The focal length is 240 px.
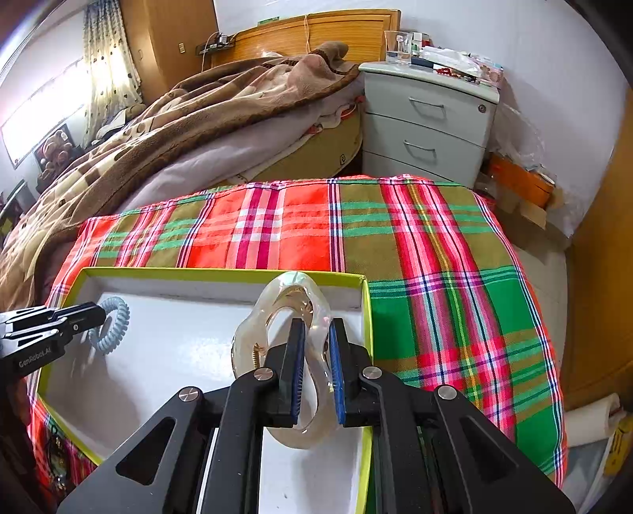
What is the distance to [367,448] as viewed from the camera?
0.08 meters

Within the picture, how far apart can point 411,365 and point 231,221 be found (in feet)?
0.62

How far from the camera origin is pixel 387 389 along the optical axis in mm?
65

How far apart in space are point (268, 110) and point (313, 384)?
1.741ft

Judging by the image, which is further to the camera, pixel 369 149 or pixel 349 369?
pixel 369 149

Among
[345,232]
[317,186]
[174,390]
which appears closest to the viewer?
[174,390]

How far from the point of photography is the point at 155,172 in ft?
1.26

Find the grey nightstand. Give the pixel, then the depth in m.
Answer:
(428,114), 0.523 m

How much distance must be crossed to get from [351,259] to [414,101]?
0.62 metres

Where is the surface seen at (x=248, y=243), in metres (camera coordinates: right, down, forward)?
(-0.055, -0.018, 0.196)

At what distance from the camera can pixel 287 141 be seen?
0.53 metres

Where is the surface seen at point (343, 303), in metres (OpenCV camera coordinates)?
(0.018, 0.023, 0.149)

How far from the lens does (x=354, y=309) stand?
0.495ft

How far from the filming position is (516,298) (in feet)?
0.47

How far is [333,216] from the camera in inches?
8.24

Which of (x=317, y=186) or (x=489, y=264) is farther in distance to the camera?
(x=317, y=186)

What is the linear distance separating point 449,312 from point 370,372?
0.337 ft

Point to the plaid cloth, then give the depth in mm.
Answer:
(435, 256), 174 mm

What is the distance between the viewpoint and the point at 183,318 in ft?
0.53
